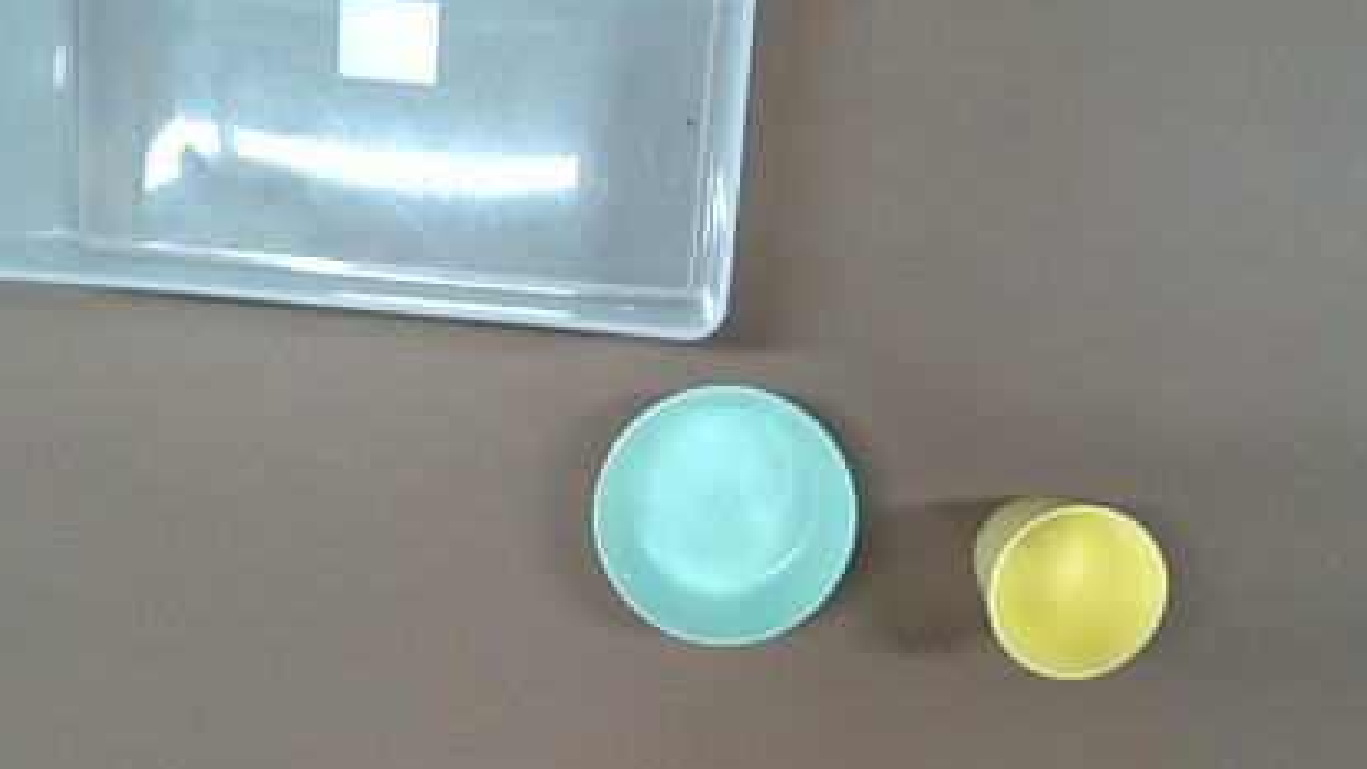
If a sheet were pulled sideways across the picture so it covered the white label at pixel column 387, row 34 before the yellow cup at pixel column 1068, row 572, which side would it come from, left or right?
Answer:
Left.
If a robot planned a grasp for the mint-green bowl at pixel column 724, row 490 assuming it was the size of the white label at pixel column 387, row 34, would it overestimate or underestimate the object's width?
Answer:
Underestimate.
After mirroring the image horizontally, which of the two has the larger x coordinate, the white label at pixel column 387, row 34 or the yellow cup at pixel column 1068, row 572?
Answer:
The white label.
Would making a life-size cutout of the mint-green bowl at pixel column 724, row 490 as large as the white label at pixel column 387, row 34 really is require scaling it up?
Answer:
No.
